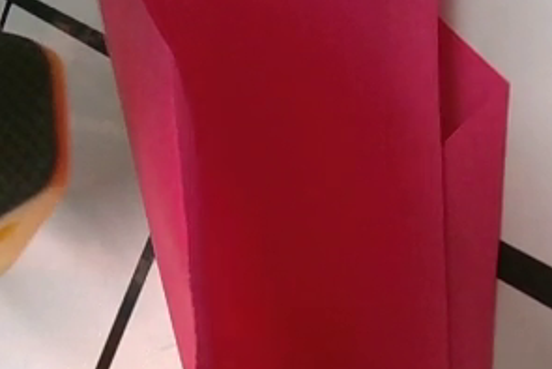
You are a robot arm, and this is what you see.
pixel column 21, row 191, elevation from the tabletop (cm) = 4.5
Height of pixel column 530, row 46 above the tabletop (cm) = 0.0
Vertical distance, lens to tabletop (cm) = 8.1
